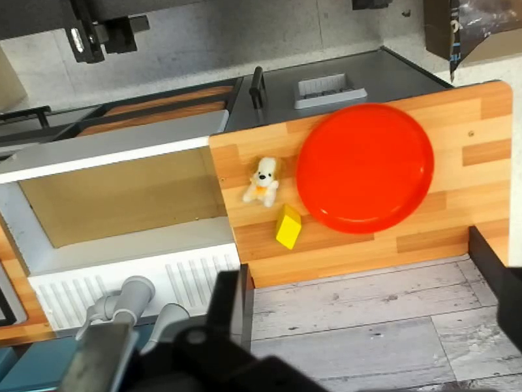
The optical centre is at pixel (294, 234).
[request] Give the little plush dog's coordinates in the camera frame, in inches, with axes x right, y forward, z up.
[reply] (-1.5, 24.9, 2.5)
